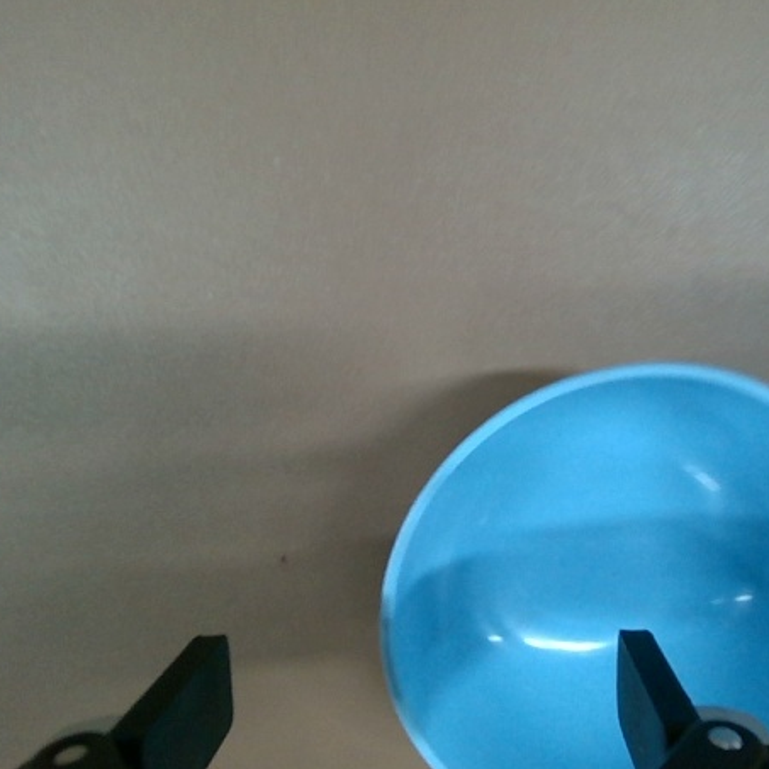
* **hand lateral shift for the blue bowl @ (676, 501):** 3.1 in right.
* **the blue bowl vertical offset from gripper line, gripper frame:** 0.9 in up.
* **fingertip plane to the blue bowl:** 2.0 in.
